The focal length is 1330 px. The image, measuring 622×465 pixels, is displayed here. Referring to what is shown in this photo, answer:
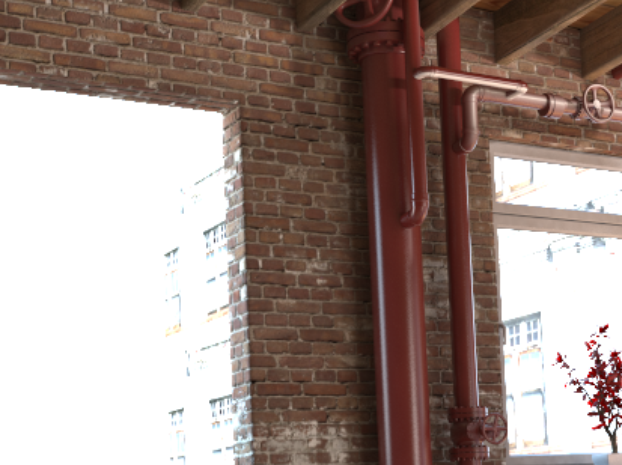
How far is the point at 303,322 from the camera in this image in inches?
256

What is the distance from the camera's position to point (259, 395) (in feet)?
20.7

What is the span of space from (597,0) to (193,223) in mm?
30948

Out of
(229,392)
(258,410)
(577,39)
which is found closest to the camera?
(258,410)

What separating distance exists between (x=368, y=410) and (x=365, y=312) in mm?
488

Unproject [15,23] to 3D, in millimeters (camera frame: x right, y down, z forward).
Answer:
(-1253, -883, 6212)

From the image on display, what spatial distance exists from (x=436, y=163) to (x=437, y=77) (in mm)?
465

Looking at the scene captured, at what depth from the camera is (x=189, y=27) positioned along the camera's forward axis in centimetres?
657

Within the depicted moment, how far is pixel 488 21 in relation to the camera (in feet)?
24.1

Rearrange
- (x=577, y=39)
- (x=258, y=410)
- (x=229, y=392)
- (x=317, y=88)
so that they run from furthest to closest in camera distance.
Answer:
(x=229, y=392) → (x=577, y=39) → (x=317, y=88) → (x=258, y=410)

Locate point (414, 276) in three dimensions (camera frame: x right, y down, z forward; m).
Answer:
(0.50, 0.21, 6.46)

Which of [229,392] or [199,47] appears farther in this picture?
[229,392]

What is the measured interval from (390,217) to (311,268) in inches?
18.3

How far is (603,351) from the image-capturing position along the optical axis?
24.2 feet

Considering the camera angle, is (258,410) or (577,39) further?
(577,39)

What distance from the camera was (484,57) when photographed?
23.9 feet

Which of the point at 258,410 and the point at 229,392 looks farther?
the point at 229,392

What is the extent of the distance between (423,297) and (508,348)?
829 mm

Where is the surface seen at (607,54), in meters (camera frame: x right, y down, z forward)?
(1.63, -0.99, 7.37)

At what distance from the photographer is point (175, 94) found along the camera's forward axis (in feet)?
21.3

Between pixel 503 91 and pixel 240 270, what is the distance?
5.30ft

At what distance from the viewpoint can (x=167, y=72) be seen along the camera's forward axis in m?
6.47

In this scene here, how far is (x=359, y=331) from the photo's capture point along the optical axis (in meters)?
6.62
